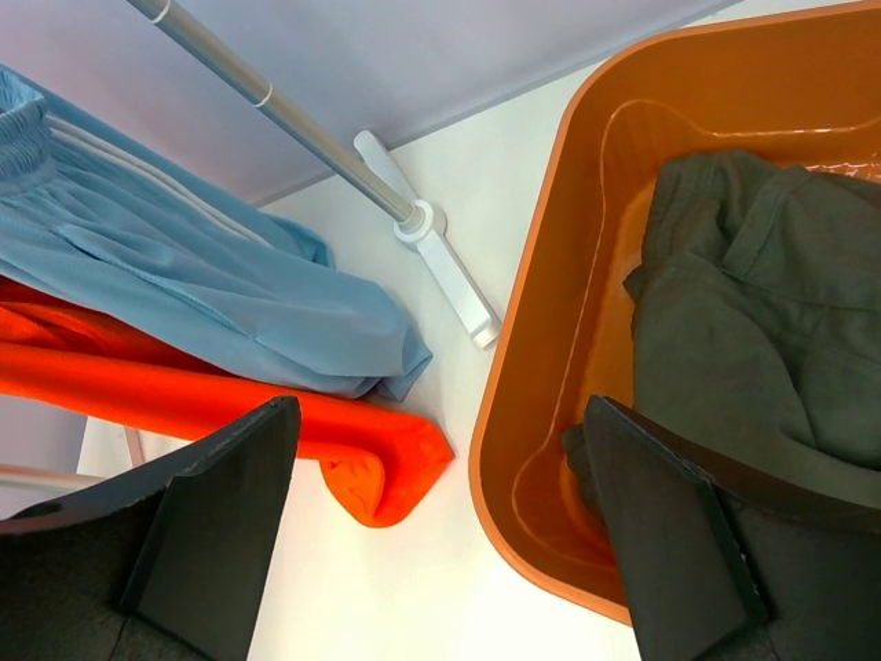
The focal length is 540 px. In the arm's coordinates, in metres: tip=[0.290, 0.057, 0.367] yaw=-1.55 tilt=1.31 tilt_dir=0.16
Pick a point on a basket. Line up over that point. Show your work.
Basket: pixel (551, 346)
Going straight down, the gripper lands at: (649, 512)
Gap right in the picture ≈ -0.041 m
Gap up in the picture ≈ 0.117 m
Picture right, in the arm's axes = (cos(yaw), sin(yaw)) = (cos(-1.55), sin(-1.55)) = (0.021, -1.000)
Picture up, in the arm's axes = (-sin(yaw), cos(yaw)) = (1.000, 0.021)
Move = gap right * picture right + gap up * picture up = -0.041 * (0.021, -1.000) + 0.117 * (1.000, 0.021) = (0.116, 0.043) m
Target = tip + move = (0.290, 0.057) + (0.116, 0.043) = (0.406, 0.100) m
Length of the move = sqrt(0.116^2 + 0.043^2) = 0.124 m
Lined up already (within 0.02 m)? 0.124 >= 0.02, so no
